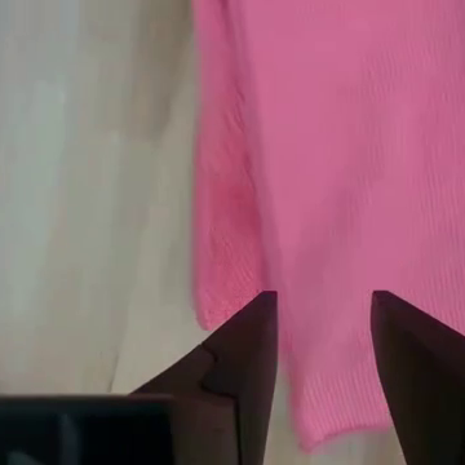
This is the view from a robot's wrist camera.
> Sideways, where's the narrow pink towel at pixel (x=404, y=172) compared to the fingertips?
right by 1.3 in
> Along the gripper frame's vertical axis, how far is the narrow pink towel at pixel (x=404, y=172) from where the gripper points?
up by 0.8 in
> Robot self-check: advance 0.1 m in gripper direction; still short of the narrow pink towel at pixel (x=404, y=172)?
nope
